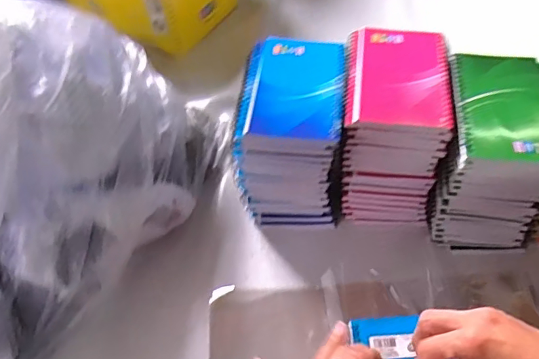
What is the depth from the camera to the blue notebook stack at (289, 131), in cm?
51.2
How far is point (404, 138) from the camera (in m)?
0.465
